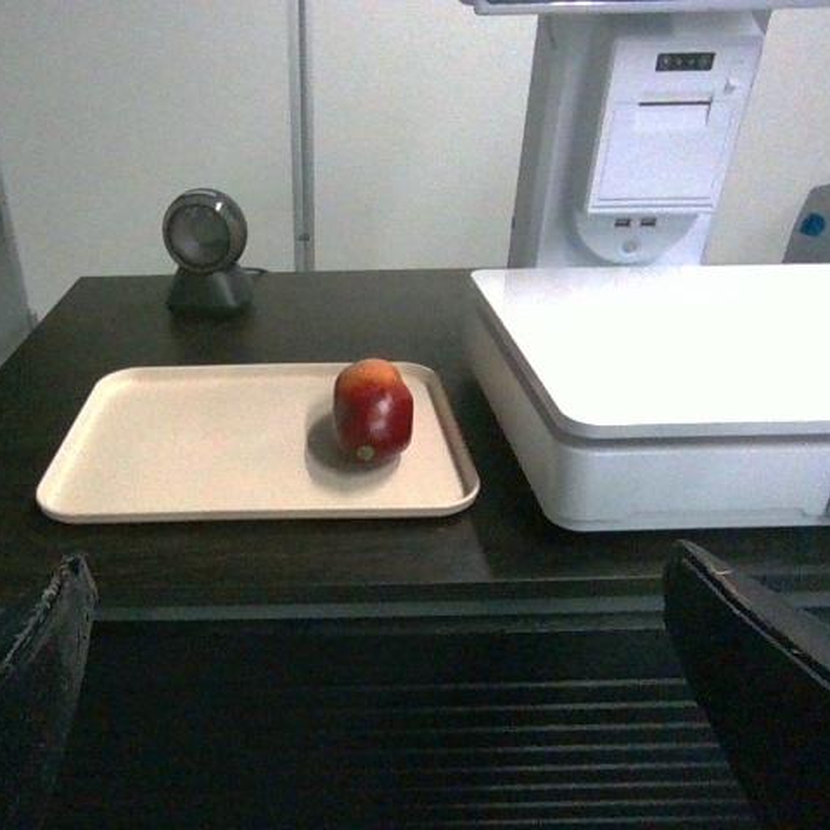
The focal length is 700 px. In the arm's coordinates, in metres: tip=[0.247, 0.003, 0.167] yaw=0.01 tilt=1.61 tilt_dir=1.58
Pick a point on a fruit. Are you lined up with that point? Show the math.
Fruit: at (370, 410)
Going straight down, the gripper lands: below the image
Error right in the image ≈ 0.032 m
Error up in the image ≈ 0.351 m
Image right, in the arm's axes = (cos(yaw), sin(yaw)) = (cos(0.01), sin(0.01)) = (1.000, 0.010)
Image up, in the arm's axes = (-sin(yaw), cos(yaw)) = (-0.010, 1.000)
Move = error right · image right + error up · image up = 0.032 · (1.000, 0.010) + 0.351 · (-0.010, 1.000) = (0.028, 0.351) m
Target = tip + move = (0.247, 0.003) + (0.028, 0.351) = (0.275, 0.354) m
Length of the move = √(0.028² + 0.351²) = 0.352 m
Lined up (within 0.02 m)? 0.352 ≥ 0.02, so no
